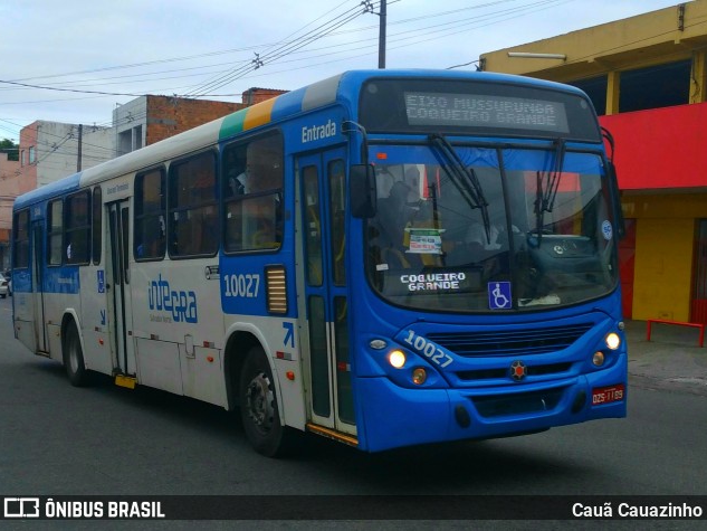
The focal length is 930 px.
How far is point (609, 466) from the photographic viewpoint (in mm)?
7751

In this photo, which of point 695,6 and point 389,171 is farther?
point 695,6

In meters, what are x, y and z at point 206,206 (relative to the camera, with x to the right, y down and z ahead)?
(-1.44, -0.58, 9.09)

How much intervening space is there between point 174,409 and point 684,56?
49.3 ft

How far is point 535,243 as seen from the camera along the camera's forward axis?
6.91m

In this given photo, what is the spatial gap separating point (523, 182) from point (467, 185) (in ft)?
1.66

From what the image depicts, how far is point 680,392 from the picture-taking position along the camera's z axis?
13378 mm

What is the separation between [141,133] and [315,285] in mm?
43198

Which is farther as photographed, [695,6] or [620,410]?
[695,6]

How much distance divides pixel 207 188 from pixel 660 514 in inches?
202

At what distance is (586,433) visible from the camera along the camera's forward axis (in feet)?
30.6

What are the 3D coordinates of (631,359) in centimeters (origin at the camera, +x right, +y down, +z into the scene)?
(501, 169, 1674)

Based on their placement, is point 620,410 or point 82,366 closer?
point 620,410

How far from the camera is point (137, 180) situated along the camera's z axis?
10873 millimetres

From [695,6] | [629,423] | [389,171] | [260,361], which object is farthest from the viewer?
[695,6]

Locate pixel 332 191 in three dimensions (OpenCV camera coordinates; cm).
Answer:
(-16, -56, 700)

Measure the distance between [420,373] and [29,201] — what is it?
35.7 feet

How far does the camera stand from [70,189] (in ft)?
43.9

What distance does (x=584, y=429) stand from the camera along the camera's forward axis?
31.3ft

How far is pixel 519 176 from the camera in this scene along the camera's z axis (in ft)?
22.9

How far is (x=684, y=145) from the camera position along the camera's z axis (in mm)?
18488

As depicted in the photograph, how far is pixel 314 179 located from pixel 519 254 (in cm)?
169

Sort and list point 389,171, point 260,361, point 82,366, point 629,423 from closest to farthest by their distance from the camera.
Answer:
point 389,171 → point 260,361 → point 629,423 → point 82,366
